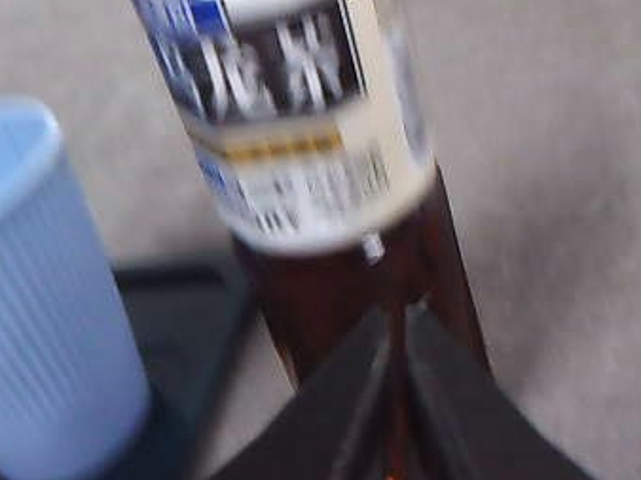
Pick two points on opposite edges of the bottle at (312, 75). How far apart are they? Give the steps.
True size ≈ 5.5 cm
Edges: (179, 107), (408, 53)
Size in the image = √((408 - 179)² + (107 - 53)²) = 235 px
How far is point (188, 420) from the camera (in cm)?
29.6
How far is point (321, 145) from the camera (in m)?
0.193
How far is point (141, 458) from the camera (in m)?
0.289
